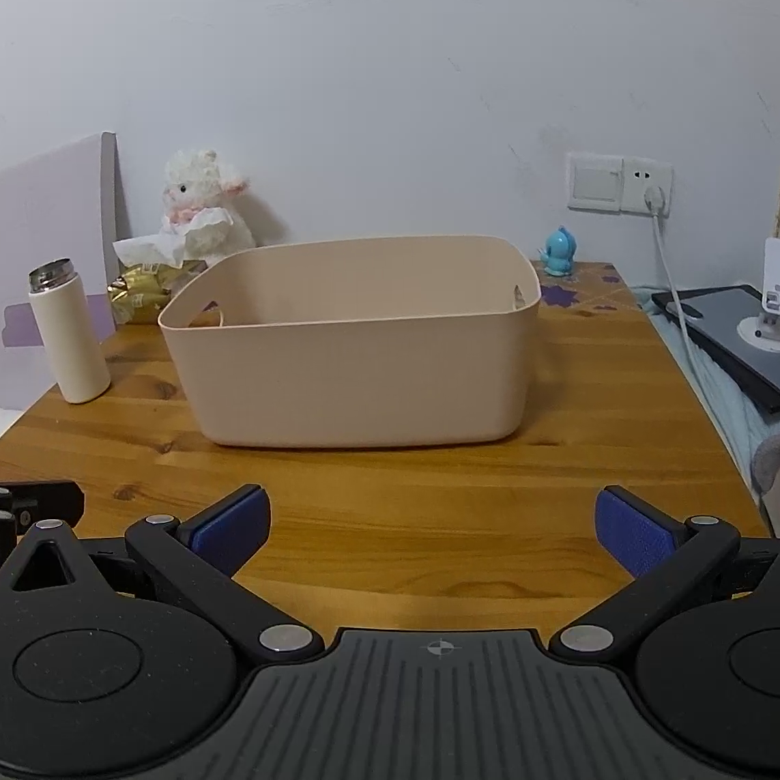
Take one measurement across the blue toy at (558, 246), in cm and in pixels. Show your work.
Real span ≈ 7.4 cm
Endpoints: (554, 277), (562, 227)
Span in pixels = √((562 − 554)² + (277 − 227)²) = 51 px
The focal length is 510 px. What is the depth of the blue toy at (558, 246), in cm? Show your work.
Depth = focal length × real span ÷ span in pixels = 510 × 7.4 ÷ 51 = 74.0 cm
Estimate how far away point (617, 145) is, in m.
0.70
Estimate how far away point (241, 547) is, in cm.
10.6
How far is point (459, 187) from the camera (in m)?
0.76
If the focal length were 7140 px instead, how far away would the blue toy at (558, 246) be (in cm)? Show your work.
Depth = focal length × real span ÷ span in pixels = 7140 × 7.4 ÷ 51 = 1036.0 cm
